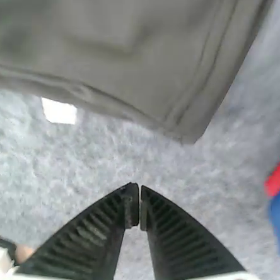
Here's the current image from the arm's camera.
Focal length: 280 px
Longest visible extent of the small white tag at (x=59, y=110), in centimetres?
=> 2.0 centimetres
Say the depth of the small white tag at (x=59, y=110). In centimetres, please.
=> 17.1 centimetres
